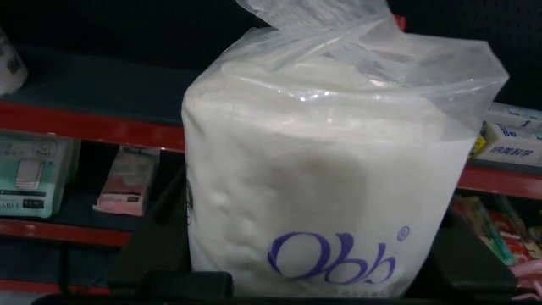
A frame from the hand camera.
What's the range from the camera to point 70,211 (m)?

0.709 metres

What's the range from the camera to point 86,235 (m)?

0.707 metres

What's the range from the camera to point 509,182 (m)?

0.439 metres

